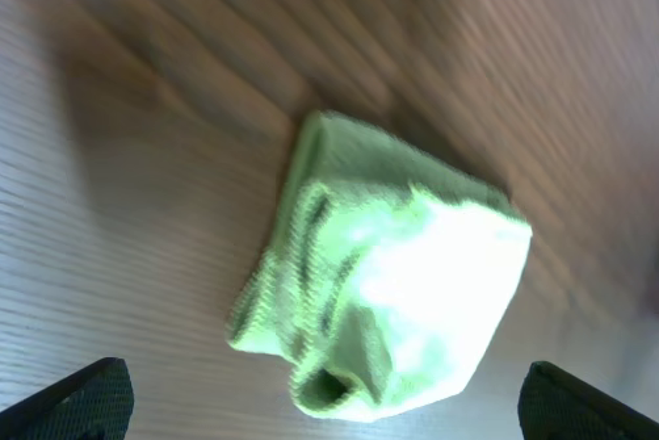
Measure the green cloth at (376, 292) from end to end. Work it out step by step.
Real size ≈ 11.4 cm
Edge pixels: (330, 416), (428, 156)
Size in pixels = √((428 − 330)² + (416 − 156)²) = 278 px
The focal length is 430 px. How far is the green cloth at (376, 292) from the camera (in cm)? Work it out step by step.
Depth = focal length × real size / size in pixels = 430 × 11.4 / 278 = 17.6 cm
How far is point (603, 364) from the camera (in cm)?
47.8
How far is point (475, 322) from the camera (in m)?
0.209
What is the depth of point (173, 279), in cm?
17.2
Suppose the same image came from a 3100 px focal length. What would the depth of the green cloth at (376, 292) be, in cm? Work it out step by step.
Depth = focal length × real size / size in pixels = 3100 × 11.4 / 278 = 127.1 cm
